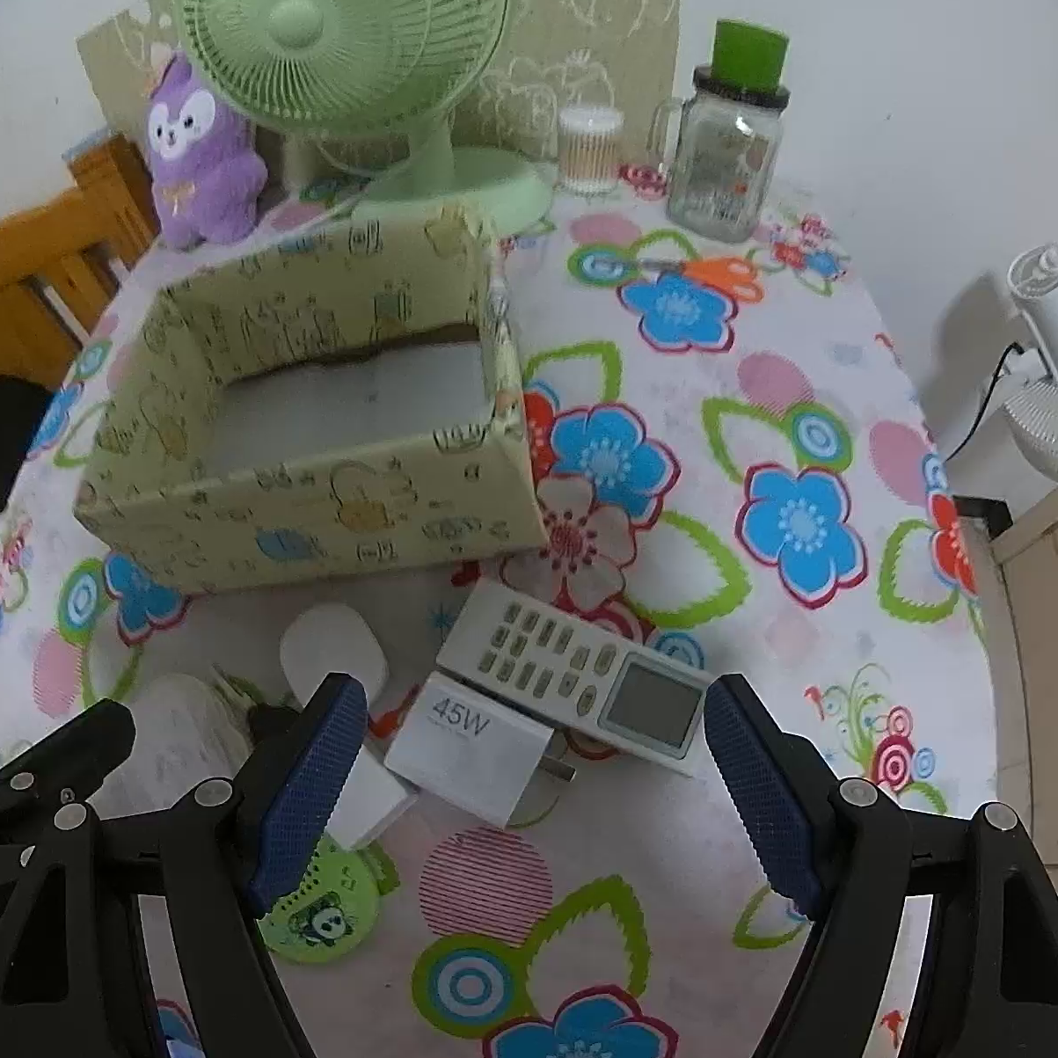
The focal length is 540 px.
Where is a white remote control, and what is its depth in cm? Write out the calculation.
Pixel: (583, 687)
Edges: (558, 728), (600, 627)
Size in the image = √((600 − 558)² + (728 − 627)²) = 109 px
Physical size ≈ 4.6 cm
Distance from the camera = focal length × physical size / size in the image = 540 × 4.6 / 109 = 22.8 cm
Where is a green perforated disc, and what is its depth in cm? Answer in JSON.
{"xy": [318, 901], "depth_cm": 18.8}
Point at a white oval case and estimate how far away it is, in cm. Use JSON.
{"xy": [331, 652], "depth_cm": 23.1}
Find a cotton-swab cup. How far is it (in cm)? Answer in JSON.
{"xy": [587, 149], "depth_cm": 36.9}
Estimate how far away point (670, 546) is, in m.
0.266
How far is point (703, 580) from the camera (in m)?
0.258
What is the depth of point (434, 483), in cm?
18.6
